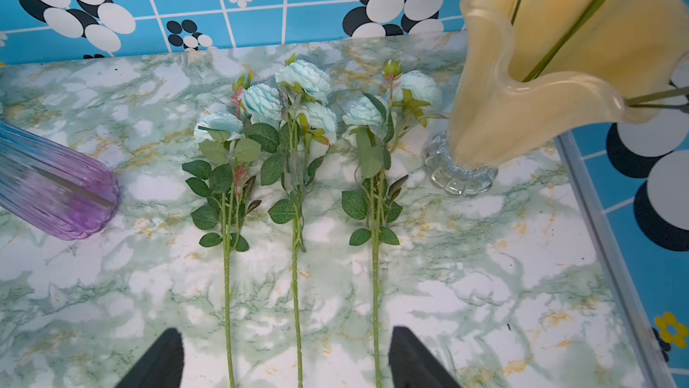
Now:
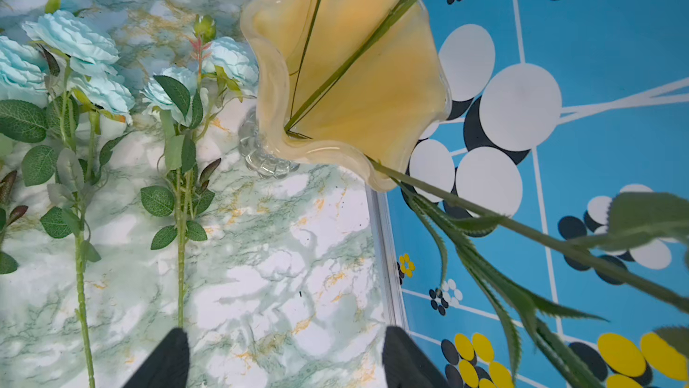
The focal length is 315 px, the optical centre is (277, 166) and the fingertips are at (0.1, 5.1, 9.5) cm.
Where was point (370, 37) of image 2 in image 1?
[585, 10]
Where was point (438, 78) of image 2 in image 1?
out of view
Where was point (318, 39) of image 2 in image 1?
[522, 29]
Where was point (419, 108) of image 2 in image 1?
[667, 49]
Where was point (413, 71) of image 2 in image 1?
[649, 24]
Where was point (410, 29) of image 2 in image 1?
out of view
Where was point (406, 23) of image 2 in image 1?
out of view
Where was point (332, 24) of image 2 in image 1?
[537, 16]
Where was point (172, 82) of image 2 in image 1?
[375, 97]
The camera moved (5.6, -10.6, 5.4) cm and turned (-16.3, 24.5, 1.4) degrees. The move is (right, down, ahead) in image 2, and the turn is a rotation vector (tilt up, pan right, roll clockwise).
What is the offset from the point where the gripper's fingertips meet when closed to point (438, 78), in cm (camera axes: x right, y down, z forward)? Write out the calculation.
Match in image 1: out of view, so can't triangulate
Depth ≈ 22.1 cm
Right of the camera ≈ 11.3 cm
Down from the camera ≈ -5.7 cm
Offset = (right, down, depth) − fingertips = (11.3, -5.7, 22.1) − (0.1, 5.1, 9.5) = (11.2, -10.8, 12.6) cm
Between the fingers? no
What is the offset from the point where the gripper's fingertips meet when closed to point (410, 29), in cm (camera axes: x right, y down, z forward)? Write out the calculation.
Match in image 1: out of view, so can't triangulate
Depth ≈ 23.1 cm
Right of the camera ≈ 9.7 cm
Down from the camera ≈ -9.4 cm
Offset = (right, down, depth) − fingertips = (9.7, -9.4, 23.1) − (0.1, 5.1, 9.5) = (9.6, -14.5, 13.6) cm
Between the fingers? no
